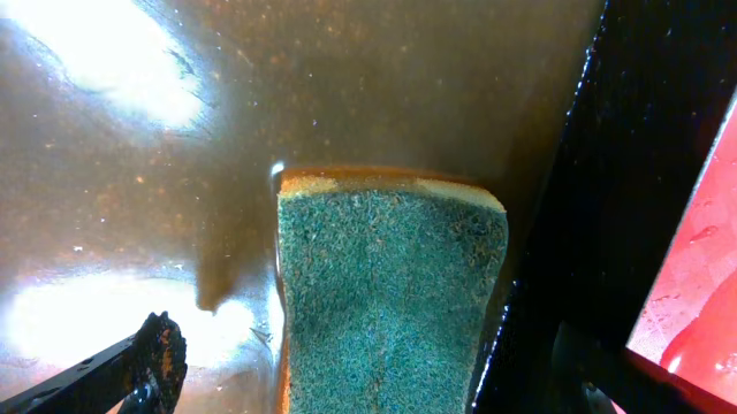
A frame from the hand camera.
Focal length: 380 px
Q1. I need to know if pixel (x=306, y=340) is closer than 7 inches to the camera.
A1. Yes.

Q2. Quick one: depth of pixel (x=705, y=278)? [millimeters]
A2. 133 millimeters.

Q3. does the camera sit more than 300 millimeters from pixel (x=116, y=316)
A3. No.

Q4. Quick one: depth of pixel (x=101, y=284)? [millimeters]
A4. 106 millimeters.

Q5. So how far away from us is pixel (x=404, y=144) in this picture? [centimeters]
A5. 10.5 centimeters.

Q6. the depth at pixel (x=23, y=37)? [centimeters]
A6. 8.6 centimeters.

